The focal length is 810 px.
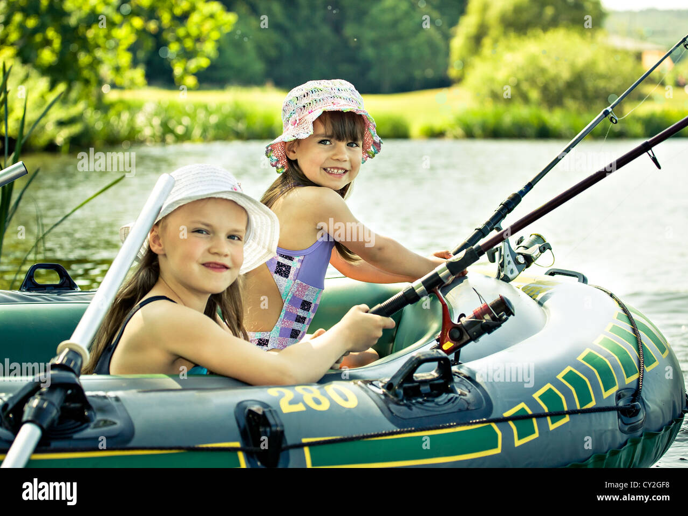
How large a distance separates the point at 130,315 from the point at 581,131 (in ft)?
5.84

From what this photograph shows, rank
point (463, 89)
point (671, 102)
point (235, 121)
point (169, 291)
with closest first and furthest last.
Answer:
point (169, 291) < point (235, 121) < point (671, 102) < point (463, 89)

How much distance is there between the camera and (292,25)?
39.1m

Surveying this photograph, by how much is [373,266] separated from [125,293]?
1073 millimetres

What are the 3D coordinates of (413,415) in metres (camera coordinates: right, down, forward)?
(0.17, 0.39, 2.02)

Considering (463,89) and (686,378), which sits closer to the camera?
(686,378)

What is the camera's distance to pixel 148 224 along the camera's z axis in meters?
1.95

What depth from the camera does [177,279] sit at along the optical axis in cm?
208

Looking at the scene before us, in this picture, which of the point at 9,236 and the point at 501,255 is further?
the point at 9,236

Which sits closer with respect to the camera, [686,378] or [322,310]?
[322,310]

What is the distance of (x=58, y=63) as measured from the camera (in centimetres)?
1043

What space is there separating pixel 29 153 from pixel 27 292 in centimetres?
1271

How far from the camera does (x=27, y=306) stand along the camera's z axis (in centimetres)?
278

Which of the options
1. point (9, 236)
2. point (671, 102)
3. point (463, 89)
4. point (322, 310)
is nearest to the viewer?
point (322, 310)

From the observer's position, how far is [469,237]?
275cm

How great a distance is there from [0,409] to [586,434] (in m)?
1.50

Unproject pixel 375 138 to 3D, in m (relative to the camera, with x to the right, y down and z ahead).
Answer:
(0.11, -0.42, 2.87)

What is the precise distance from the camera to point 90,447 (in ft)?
5.73

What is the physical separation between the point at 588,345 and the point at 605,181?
945 centimetres

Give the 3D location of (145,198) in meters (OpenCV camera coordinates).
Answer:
(-2.32, -0.69, 9.53)

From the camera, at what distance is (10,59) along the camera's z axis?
1055 cm

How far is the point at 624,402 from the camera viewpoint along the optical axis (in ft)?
7.75

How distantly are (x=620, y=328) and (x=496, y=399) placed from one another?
0.69 meters
